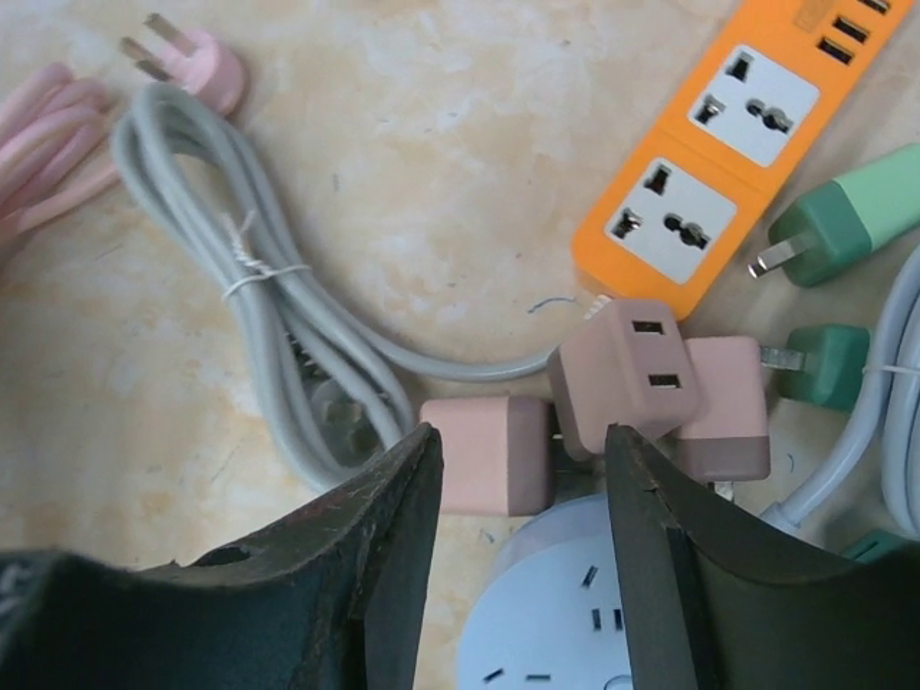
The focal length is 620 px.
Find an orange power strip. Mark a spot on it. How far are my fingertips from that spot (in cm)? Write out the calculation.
Where the fingertips would meet: at (527, 435), depth ~ 14.9 cm
Orange power strip: at (680, 207), depth ~ 21.0 cm
Forward = object depth - fingertip depth = 21.0 - 14.9 = 6.1 cm
Right of the fingertips ~ 5.0 cm
Down from the fingertips ~ -6.8 cm
Distance = sqrt(forward**2 + right**2 + down**2) = sqrt(6.1**2 + 5.0**2 + (-6.8)**2) = 10.4 cm
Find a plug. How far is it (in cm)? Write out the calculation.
Pixel: (845, 219)
Opposite edges: (824, 184), (866, 254)
Size in the image = sqrt((866 - 824)**2 + (254 - 184)**2) = 82 px
True size ~ 2.6 cm
Distance = focal length * true size / size in the image = 620 * 2.6 / 82 = 19.7 cm
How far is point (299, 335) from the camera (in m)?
0.224
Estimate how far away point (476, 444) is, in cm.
21.3
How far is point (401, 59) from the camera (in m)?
0.259
